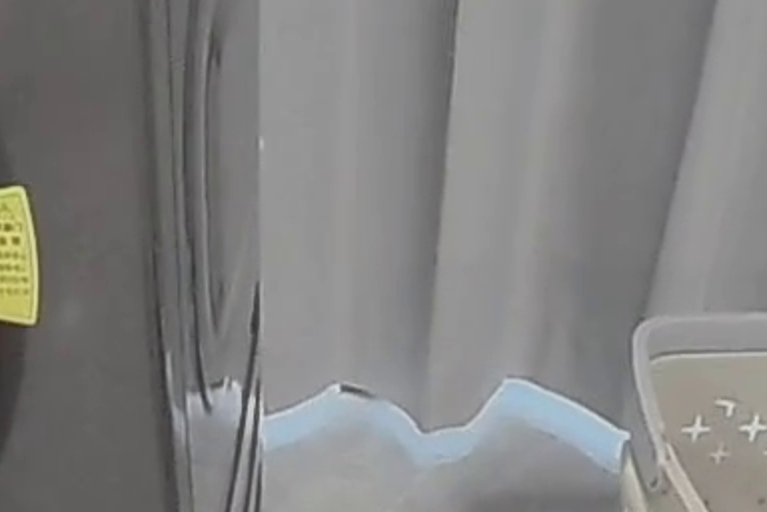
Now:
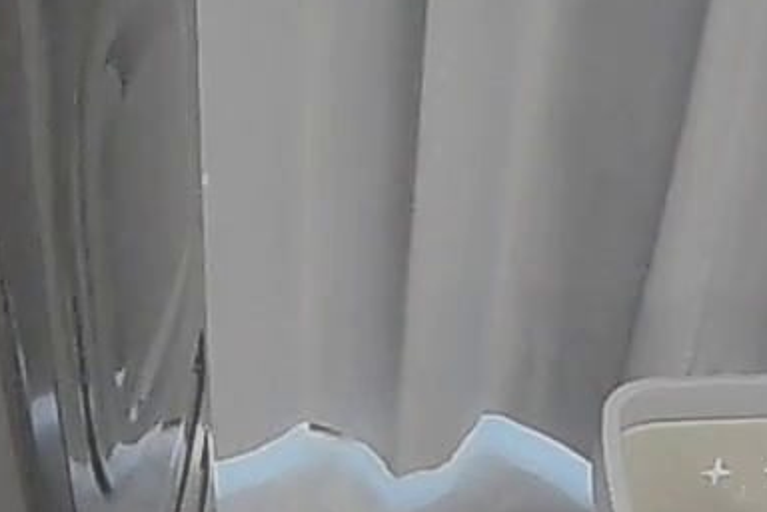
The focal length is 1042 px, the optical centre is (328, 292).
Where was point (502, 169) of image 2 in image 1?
[526, 143]
